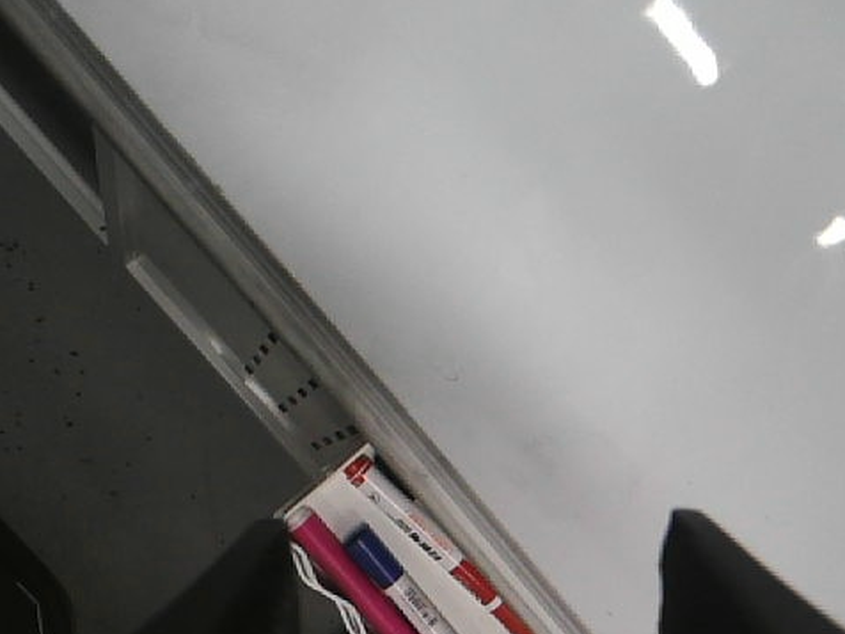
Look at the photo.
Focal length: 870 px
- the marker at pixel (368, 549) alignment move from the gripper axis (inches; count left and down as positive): 2.4, 7.6
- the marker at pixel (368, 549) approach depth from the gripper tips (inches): 11.7
